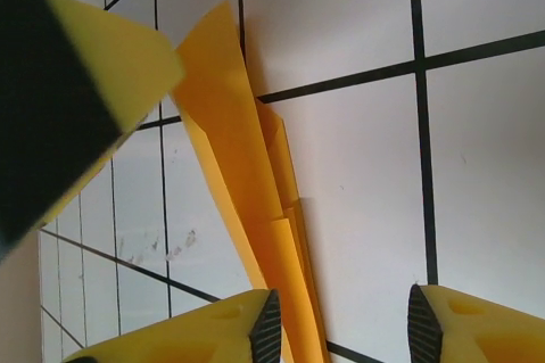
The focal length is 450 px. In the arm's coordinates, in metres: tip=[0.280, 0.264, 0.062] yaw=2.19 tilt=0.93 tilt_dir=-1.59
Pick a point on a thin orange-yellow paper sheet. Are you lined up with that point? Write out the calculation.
Thin orange-yellow paper sheet: pixel (238, 137)
Spot straight below the gripper: (476, 267)
Error right in the picture ~ -0.097 m
Error up in the picture ~ 0.042 m
Picture right, in the arm's axes = (cos(yaw), sin(yaw)) = (cos(2.19), sin(2.19)) = (-0.580, 0.814)
Picture up, in the arm's axes = (-sin(yaw), cos(yaw)) = (-0.814, -0.580)
Move = error right * picture right + error up * picture up = -0.097 * (-0.580, 0.814) + 0.042 * (-0.814, -0.580) = (0.022, -0.103) m
Target = tip + move = (0.280, 0.264) + (0.022, -0.103) = (0.302, 0.161) m
Distance to move = sqrt(0.022**2 + (-0.103)**2) = 0.105 m
Lined up (within 0.02 m)? 0.105 >= 0.02, so no
